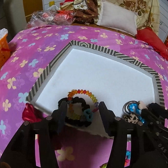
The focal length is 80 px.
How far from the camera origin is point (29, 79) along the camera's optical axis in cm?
19.2

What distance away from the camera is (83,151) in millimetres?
114

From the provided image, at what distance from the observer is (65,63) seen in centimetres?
22.5

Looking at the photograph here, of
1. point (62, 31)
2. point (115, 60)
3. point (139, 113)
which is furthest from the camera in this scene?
point (62, 31)

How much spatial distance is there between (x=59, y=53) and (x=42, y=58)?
88 millimetres

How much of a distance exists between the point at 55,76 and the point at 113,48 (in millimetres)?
247

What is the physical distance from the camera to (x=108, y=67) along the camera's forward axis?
0.227m

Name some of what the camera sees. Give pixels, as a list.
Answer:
- rainbow bead bracelet [82, 92]
- red cushion [152, 41]

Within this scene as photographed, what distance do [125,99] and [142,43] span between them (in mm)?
423

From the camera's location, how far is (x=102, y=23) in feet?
1.784

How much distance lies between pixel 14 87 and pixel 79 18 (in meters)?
0.698

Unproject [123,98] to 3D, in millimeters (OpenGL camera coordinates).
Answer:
(99, -35, -179)

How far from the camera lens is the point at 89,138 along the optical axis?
13.0cm

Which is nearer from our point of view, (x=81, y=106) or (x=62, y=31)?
(x=81, y=106)

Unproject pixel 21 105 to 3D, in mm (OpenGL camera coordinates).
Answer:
(-159, -55, -151)

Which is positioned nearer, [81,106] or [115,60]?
[81,106]

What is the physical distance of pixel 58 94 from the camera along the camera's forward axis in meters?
0.174

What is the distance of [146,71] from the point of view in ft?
0.714
